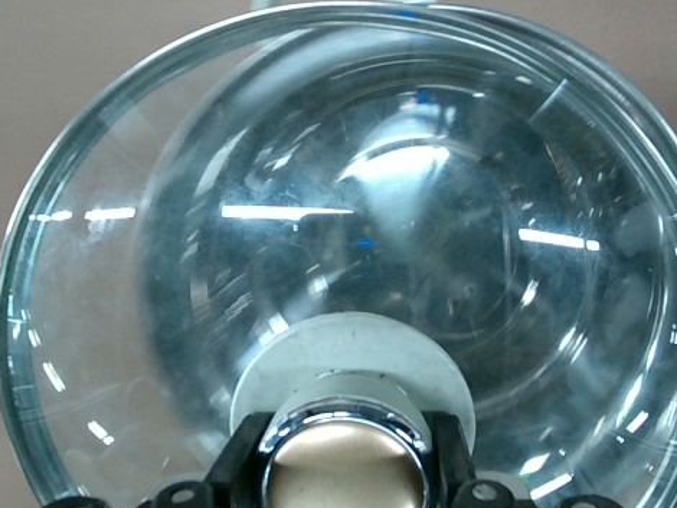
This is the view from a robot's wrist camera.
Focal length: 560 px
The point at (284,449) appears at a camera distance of 14 centimeters.
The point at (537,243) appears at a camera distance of 22 centimeters.
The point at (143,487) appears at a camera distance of 22 centimeters.
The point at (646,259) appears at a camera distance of 19 centimeters.
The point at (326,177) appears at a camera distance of 23 centimeters.
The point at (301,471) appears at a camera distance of 14 centimeters.
